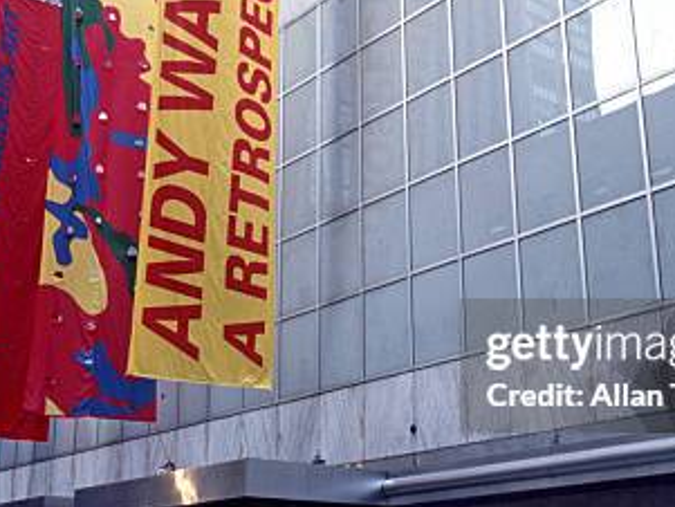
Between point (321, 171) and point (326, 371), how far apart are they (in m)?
4.40

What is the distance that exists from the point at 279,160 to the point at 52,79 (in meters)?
5.86

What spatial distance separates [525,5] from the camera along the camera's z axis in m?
18.6

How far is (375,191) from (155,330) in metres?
6.12

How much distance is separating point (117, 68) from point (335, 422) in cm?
832

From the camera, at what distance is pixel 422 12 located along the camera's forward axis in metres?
21.0

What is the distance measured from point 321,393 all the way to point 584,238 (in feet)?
21.7

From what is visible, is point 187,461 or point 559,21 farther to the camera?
point 187,461

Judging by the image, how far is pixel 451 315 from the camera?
18522mm

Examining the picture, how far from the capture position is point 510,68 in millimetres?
18678

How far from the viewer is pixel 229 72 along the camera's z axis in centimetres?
1909

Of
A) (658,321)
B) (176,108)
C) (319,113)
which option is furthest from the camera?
(319,113)

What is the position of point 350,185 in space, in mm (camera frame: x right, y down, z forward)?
(274, -1398, 21807)

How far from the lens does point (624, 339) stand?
15.7 metres

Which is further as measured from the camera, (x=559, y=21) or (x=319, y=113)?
(x=319, y=113)

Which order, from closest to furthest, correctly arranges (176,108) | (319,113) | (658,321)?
1. (658,321)
2. (176,108)
3. (319,113)

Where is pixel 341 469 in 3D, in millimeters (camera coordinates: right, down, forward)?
(74, 3587, 17925)

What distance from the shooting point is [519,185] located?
18020mm

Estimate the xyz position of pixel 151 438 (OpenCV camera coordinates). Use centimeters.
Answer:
(-438, 435, 2538)

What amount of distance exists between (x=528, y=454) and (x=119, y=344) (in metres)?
8.38

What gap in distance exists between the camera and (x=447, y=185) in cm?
1952

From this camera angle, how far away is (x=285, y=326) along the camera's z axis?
22.5 m

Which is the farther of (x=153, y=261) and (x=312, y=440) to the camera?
(x=312, y=440)
